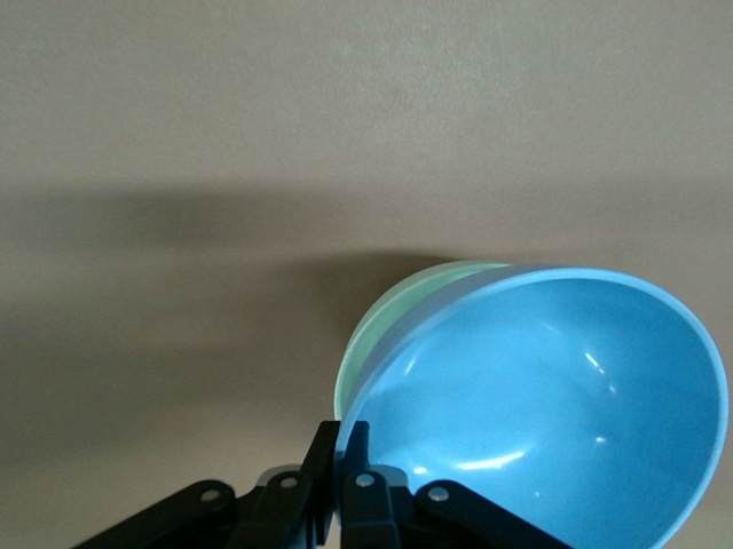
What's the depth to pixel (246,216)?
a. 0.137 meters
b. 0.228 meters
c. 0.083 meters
b
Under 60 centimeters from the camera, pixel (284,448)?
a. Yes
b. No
a
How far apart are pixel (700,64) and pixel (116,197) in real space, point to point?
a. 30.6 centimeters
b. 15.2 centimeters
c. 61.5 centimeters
a
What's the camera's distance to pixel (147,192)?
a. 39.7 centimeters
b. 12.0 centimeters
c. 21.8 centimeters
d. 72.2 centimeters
c
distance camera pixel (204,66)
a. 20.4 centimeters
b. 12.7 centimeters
a
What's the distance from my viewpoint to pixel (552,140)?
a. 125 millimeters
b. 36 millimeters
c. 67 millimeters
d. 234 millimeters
d
